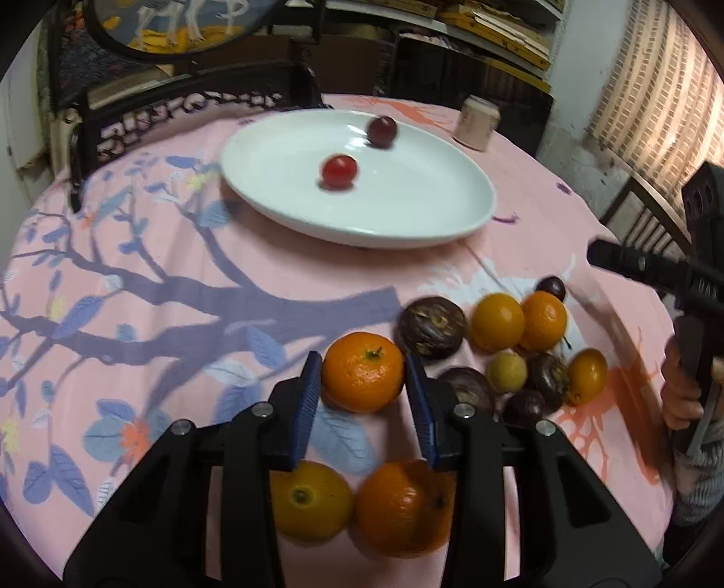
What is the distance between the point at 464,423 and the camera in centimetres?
6.9

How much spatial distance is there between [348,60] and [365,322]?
114.1 cm

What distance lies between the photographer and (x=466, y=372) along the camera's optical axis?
0.131m

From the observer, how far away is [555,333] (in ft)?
0.478

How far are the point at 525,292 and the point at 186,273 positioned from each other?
25.5cm

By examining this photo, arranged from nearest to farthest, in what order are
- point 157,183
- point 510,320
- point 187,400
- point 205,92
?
point 187,400 < point 510,320 < point 157,183 < point 205,92

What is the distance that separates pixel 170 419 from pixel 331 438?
0.081 meters

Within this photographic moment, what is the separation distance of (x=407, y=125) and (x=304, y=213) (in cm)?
21.5

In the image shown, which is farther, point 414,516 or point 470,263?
point 470,263

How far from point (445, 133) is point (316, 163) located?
0.309 meters

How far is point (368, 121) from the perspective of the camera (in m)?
0.316

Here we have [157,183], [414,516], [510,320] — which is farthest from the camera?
[157,183]

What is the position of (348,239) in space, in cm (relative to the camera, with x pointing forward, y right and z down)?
(16.3, -0.8, -2.8)

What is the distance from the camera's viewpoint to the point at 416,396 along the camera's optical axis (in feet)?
0.306

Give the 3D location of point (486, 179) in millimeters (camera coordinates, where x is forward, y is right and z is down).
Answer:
(250, 127, -110)

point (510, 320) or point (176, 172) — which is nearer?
point (510, 320)

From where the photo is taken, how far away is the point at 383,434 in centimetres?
12.3

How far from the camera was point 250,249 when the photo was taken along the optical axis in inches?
6.98

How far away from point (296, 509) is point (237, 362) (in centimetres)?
8.1

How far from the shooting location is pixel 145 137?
254 millimetres

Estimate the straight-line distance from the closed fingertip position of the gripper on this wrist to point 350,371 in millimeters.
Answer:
19

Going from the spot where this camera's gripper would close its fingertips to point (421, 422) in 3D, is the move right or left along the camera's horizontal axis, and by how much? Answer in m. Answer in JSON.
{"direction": "right", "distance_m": 0.020}

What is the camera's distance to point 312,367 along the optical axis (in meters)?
0.106

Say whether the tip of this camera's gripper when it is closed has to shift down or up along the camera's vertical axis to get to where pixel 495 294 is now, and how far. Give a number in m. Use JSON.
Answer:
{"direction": "up", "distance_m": 0.030}

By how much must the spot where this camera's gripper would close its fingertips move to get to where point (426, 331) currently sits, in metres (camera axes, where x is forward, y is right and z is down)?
(0.012, 0.034, -0.011)

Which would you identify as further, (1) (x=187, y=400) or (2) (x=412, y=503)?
(1) (x=187, y=400)

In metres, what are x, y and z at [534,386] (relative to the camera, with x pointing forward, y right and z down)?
(0.132, 0.100, 0.058)
